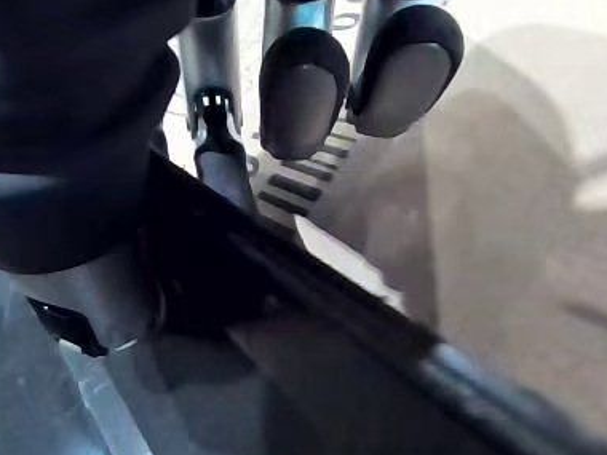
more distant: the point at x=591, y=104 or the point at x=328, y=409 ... point at x=591, y=104
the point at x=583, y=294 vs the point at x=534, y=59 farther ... point at x=534, y=59
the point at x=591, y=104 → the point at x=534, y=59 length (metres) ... 0.020
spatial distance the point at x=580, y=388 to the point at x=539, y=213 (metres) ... 0.038
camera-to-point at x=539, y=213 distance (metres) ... 0.120
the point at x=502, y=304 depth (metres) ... 0.117
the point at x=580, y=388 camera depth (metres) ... 0.103
